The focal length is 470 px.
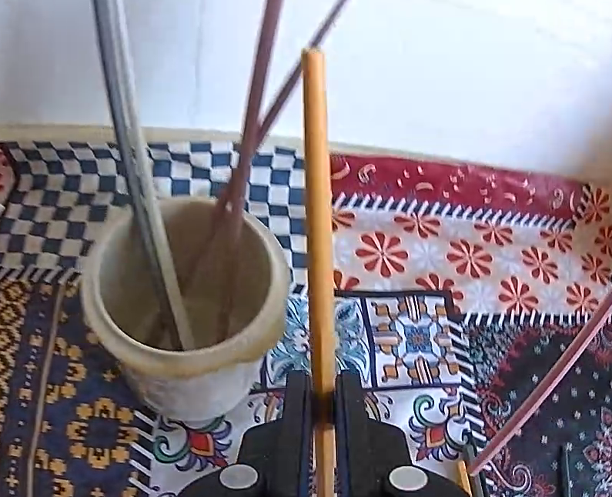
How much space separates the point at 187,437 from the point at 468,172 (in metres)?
0.282

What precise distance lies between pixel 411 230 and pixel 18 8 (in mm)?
329

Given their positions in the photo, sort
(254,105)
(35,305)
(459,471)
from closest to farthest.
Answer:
(254,105), (459,471), (35,305)

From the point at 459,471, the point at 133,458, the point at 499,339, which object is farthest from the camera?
the point at 499,339

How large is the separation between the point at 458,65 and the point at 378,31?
0.063 m

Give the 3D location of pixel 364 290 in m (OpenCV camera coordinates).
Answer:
(0.040, 0.029, 0.324)

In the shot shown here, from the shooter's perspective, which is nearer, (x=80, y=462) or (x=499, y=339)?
(x=80, y=462)

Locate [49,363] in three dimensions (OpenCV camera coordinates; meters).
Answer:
(-0.155, 0.068, 0.250)

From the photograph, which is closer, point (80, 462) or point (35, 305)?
point (80, 462)

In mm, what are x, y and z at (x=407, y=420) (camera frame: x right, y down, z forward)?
(62, 105, 271)

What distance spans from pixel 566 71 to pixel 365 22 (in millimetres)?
156

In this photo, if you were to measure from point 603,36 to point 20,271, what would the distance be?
0.440 meters

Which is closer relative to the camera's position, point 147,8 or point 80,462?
point 80,462

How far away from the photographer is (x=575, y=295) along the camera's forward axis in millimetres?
360

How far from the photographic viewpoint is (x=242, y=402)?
260 mm

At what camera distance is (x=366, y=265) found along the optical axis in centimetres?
33.7

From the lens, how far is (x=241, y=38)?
0.275 m

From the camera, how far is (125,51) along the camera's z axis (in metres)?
0.185

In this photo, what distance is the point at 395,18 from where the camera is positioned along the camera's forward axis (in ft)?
0.877

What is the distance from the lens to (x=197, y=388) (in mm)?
201

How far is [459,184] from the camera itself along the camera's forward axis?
36.5 cm

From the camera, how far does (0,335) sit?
0.825ft

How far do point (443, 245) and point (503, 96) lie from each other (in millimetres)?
125
